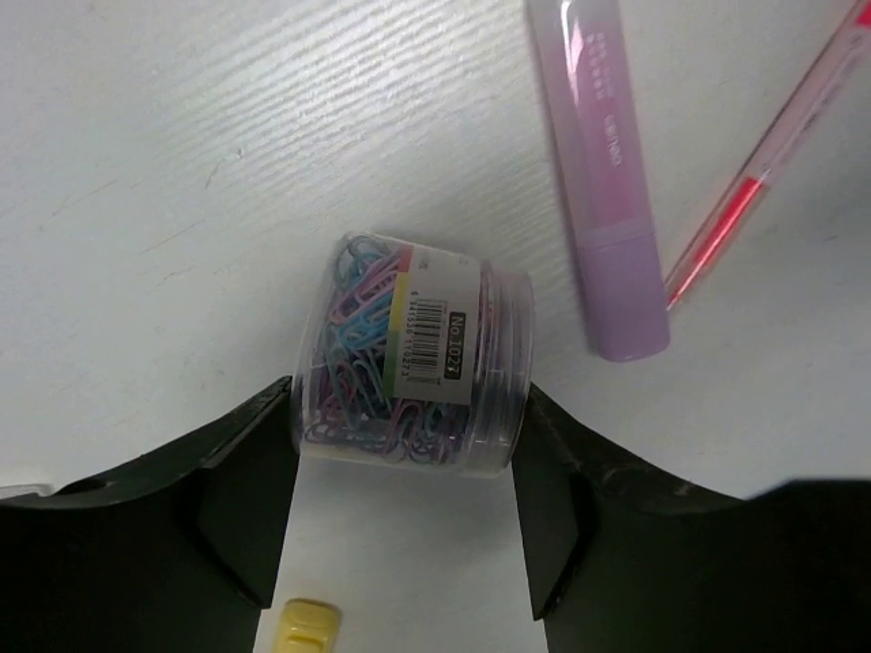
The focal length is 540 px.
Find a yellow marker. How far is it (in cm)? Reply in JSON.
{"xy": [309, 625], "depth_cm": 20.9}
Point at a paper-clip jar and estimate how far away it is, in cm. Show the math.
Pixel: (413, 377)
Opposite edges: (304, 340), (529, 368)
Span in pixels = √((529 - 304)² + (368 - 340)²) = 227 px
Physical span ≈ 5.5 cm
Depth = focal length × physical span / span in pixels = 540 × 5.5 / 227 = 13.1 cm
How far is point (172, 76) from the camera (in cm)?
15.5
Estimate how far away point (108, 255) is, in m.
0.17
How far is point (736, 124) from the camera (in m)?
0.17
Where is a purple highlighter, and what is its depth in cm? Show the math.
Pixel: (579, 33)
Opposite edges: (564, 183), (643, 170)
Span in pixels = √((643 - 564)² + (183 - 170)²) = 80 px
Physical span ≈ 2.3 cm
Depth = focal length × physical span / span in pixels = 540 × 2.3 / 80 = 15.5 cm
